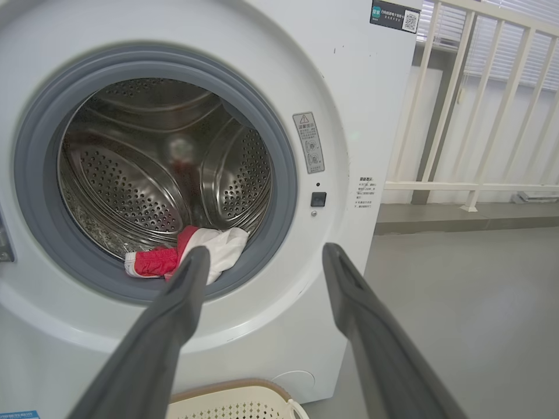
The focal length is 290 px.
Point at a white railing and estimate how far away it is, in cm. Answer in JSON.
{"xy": [558, 164], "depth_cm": 190.4}
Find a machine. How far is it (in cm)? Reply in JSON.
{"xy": [120, 121], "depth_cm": 62.9}
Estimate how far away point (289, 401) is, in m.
0.48
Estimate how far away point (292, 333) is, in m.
0.49
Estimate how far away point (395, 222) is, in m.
1.52
